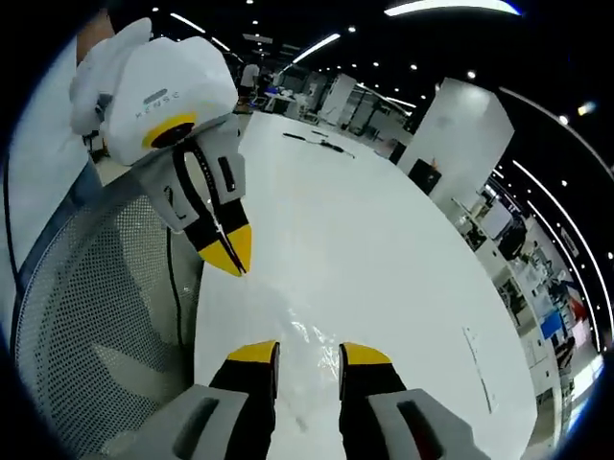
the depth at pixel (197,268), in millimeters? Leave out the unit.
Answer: 274
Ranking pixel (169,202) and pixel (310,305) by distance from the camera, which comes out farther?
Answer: pixel (310,305)
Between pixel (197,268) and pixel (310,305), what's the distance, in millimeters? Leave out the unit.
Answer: 183
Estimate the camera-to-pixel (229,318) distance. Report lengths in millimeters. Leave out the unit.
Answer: 237
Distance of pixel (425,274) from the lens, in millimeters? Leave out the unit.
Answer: 482
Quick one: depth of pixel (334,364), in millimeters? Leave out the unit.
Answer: 240
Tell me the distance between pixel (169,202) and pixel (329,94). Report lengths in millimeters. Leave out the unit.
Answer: 5318
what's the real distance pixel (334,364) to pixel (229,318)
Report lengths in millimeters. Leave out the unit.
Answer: 153
